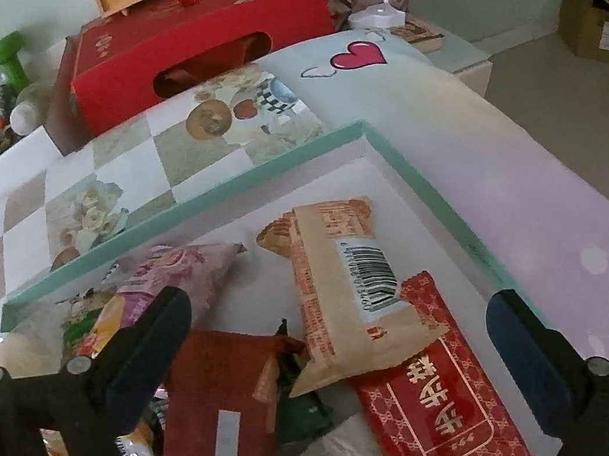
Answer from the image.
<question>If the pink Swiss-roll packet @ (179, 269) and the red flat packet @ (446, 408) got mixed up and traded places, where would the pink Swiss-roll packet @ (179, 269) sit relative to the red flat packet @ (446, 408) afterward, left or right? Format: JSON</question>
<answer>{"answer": "right"}</answer>
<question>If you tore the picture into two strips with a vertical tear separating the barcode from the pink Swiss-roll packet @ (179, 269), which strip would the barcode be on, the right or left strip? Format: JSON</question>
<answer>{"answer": "right"}</answer>
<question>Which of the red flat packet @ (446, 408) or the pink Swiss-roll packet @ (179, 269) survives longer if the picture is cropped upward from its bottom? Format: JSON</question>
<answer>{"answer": "the pink Swiss-roll packet"}</answer>
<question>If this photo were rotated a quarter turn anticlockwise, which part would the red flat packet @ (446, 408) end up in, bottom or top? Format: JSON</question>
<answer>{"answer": "top"}</answer>
